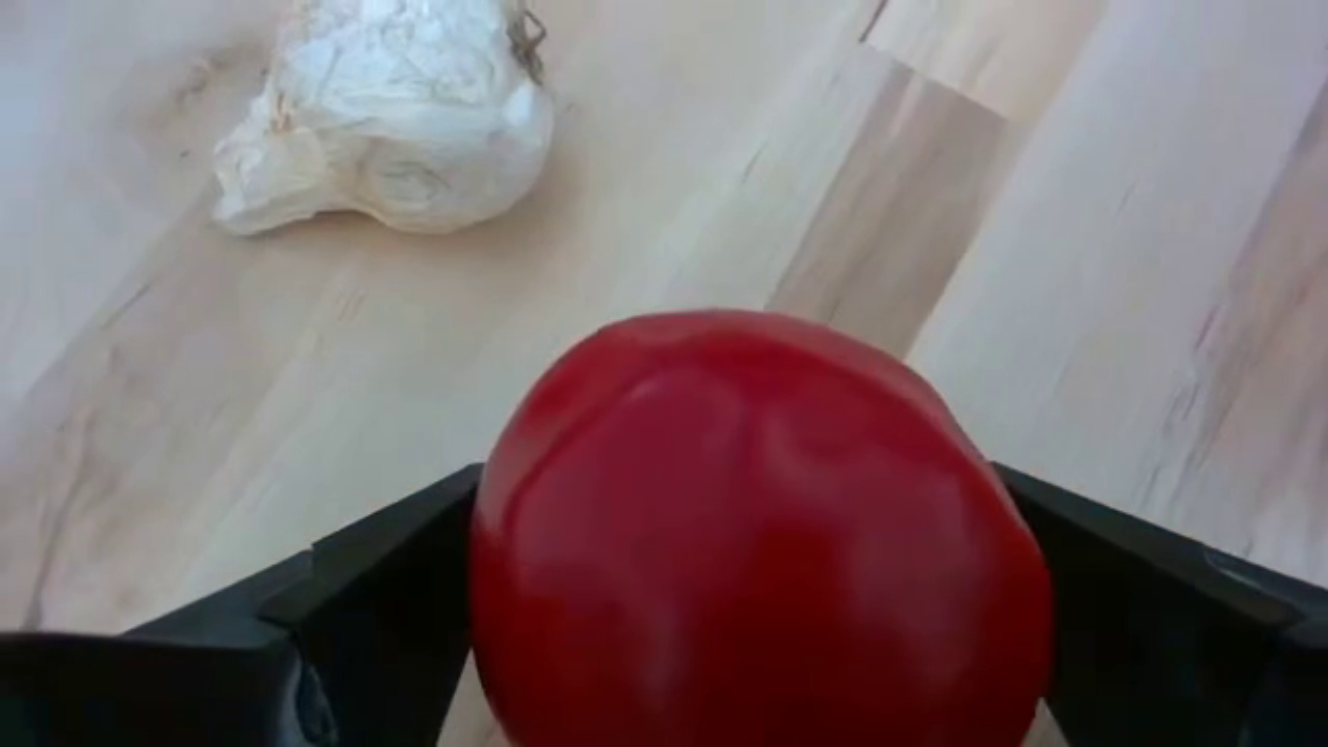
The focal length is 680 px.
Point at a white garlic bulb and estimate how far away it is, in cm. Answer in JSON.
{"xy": [395, 131], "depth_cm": 10.0}
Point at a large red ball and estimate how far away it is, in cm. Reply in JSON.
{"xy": [758, 571], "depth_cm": 6.8}
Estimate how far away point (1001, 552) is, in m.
0.072
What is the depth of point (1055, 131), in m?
0.131
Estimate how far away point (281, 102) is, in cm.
10.6
